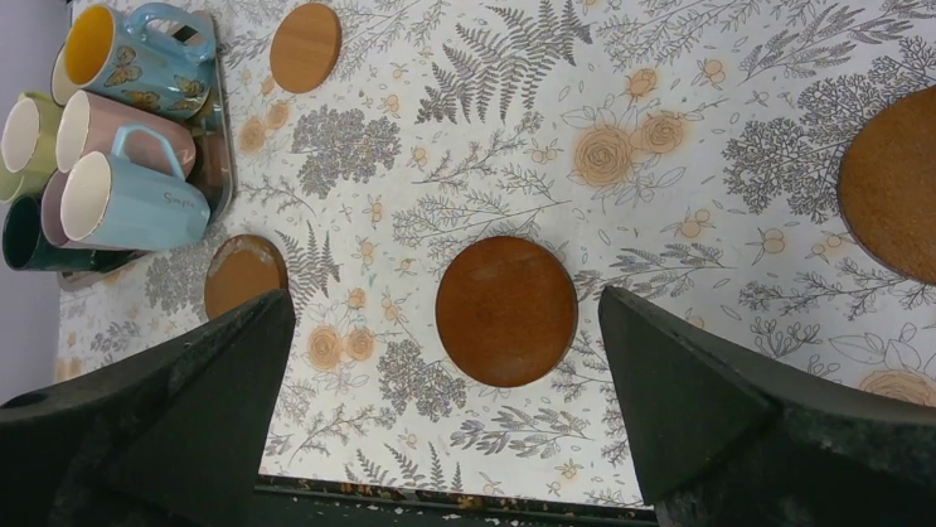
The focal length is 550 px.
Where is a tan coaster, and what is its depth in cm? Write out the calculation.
Pixel: (908, 178)
Edges: (907, 96), (907, 274)
Span in pixels = 274 - 96 = 178 px
Physical span ~ 9.7 cm
Depth = focal length * physical span / span in pixels = 550 * 9.7 / 178 = 30.0 cm
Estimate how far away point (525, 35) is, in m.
0.423
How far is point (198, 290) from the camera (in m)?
0.584
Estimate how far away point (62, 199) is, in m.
0.498
